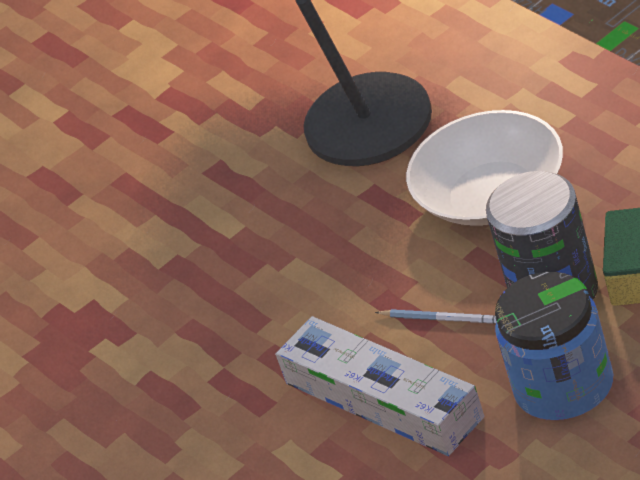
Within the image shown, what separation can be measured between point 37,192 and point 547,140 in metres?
0.49

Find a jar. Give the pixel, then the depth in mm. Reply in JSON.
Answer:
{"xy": [553, 346], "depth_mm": 2356}

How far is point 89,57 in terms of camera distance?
2.91 metres

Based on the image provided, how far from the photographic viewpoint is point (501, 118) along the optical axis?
265.0 cm

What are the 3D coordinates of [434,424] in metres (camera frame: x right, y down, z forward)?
(0.091, 0.146, 2.394)

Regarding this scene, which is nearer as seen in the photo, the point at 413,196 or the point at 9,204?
the point at 413,196

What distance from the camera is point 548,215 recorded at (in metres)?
2.43

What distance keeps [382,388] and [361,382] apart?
0.02 metres

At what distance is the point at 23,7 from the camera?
3.00m

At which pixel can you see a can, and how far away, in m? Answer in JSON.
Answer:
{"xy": [540, 229], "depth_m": 2.422}

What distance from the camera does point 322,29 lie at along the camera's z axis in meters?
2.60

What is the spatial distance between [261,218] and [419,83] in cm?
19.7

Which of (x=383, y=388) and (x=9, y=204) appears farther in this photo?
(x=9, y=204)

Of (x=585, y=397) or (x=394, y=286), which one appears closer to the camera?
(x=585, y=397)

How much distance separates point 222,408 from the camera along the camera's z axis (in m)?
2.52

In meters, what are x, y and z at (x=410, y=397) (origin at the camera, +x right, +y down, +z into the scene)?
(0.072, 0.126, 2.419)

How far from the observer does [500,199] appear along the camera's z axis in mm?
2455

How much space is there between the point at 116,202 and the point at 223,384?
27.8cm

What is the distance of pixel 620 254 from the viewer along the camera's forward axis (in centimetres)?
247.6
